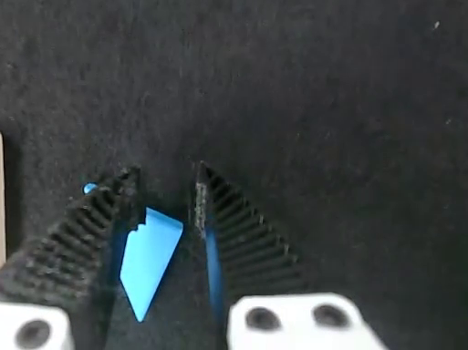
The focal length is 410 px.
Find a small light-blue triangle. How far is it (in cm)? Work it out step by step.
Position in the image: (146, 259)
Endpoints: (127, 296), (164, 214)
Apparent span = √((164 - 127)² + (296 - 214)²) = 90 px
Actual span ≈ 2.9 cm
Depth = focal length · actual span / apparent span = 410 · 2.9 / 90 = 13.2 cm
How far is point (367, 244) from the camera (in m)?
0.14
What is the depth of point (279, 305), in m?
0.08
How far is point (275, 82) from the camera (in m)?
0.14
